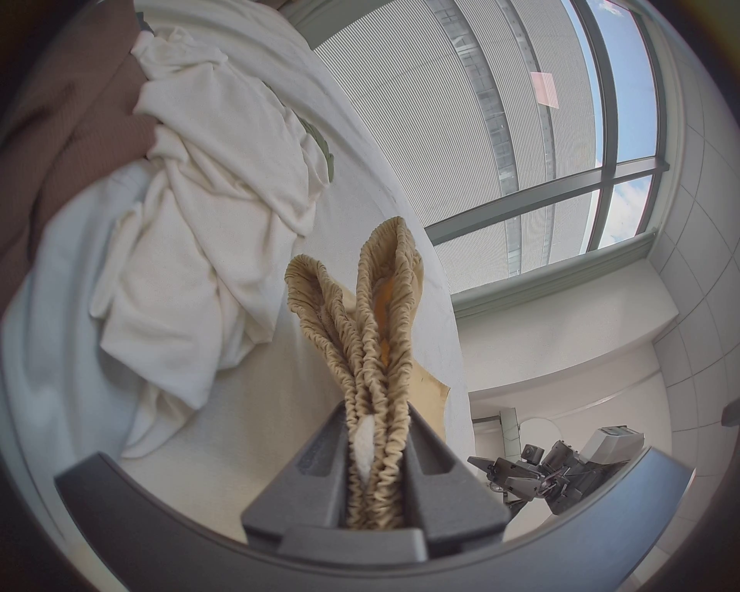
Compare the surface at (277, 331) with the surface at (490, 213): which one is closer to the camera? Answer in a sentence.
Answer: That would be the surface at (277, 331).
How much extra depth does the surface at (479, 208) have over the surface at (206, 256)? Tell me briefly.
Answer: About 46.1 inches.
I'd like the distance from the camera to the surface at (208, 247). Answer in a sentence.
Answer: The surface at (208, 247) sits about 3.2 inches away.
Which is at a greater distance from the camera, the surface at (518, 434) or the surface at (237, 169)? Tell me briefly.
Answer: The surface at (518, 434), by depth.
